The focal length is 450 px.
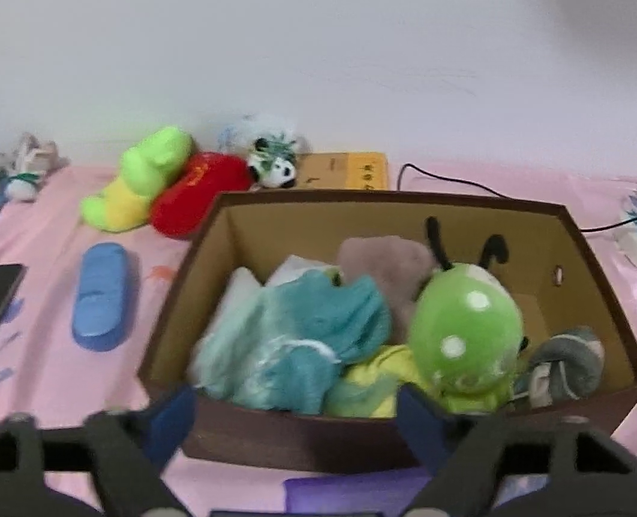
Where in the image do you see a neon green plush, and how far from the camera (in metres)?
[140,177], 0.512 metres

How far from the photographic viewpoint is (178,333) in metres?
0.301

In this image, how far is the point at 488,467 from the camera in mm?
73

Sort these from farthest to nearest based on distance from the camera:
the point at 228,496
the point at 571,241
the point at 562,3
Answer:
the point at 562,3
the point at 571,241
the point at 228,496

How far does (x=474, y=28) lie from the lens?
0.515 m

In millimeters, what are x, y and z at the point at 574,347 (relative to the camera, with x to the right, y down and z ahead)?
(184, 61, 277)

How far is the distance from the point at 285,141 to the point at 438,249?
0.348 metres

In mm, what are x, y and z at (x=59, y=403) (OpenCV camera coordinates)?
(-248, 137, 359)

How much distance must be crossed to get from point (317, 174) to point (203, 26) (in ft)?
0.875

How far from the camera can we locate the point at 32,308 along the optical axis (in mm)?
448

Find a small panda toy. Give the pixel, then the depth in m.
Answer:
(275, 164), 0.575 m

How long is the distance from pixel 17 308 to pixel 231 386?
35.8 cm

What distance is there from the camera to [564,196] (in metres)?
0.572

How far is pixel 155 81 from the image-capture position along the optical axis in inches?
23.62

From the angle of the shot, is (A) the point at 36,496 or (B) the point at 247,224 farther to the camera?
(B) the point at 247,224

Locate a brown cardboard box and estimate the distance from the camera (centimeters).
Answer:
[314, 440], 23.7 centimeters

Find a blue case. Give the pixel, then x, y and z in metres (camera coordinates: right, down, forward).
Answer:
[103,302], at (-0.220, 0.044, 0.418)

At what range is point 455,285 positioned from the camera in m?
0.263

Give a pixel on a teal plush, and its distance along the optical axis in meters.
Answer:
(314, 326), 0.257 meters

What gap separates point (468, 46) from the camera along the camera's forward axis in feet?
1.748

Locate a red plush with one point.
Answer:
[199,195]

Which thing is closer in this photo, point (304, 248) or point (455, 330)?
point (455, 330)

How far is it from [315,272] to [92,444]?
0.714ft
